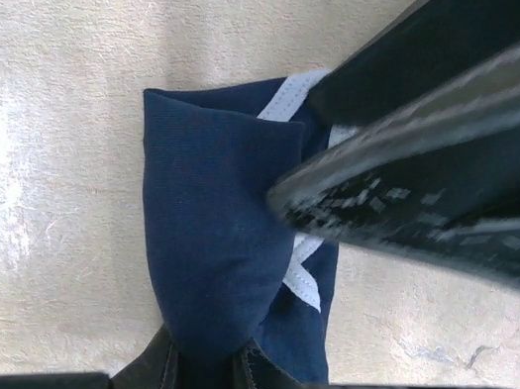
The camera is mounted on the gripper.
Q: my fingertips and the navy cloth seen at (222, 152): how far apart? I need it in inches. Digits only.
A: 2.7
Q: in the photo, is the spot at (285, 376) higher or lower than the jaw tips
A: lower
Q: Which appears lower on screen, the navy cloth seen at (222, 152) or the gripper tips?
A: the gripper tips
